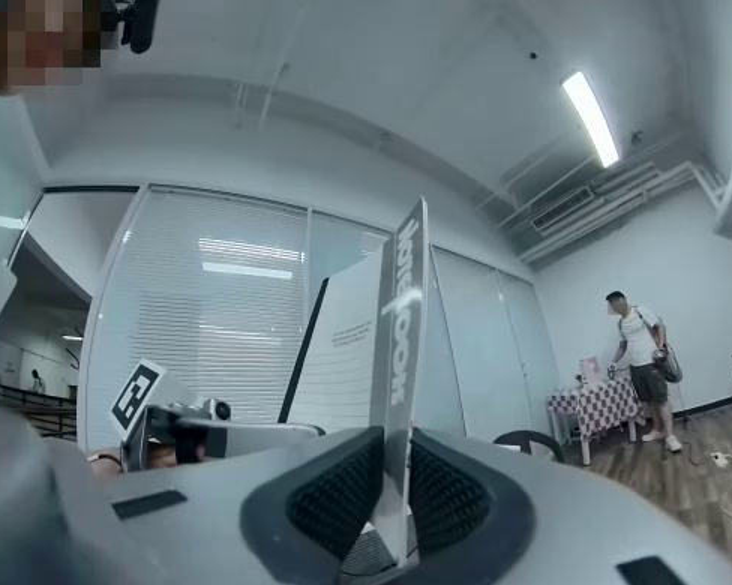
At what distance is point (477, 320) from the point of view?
1.910 metres

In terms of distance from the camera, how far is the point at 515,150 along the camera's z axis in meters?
2.054

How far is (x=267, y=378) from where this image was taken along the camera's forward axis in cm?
101.9

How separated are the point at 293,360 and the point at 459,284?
1.592 m

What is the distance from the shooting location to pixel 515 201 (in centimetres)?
257.7

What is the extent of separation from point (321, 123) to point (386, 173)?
2.700 ft

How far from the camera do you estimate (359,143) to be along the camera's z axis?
7.382 ft

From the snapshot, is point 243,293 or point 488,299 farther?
point 488,299

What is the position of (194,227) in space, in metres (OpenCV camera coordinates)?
(-1.014, -0.401, 1.183)

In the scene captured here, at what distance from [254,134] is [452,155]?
6.368ft

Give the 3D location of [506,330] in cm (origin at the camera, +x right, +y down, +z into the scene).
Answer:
(145.7, 37.7, 206.3)

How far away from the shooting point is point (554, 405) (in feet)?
5.887

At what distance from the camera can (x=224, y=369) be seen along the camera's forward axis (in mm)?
955

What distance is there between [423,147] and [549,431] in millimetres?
3422

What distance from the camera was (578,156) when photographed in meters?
1.911

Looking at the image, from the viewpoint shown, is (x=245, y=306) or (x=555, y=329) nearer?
(x=245, y=306)

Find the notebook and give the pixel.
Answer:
(402, 332)
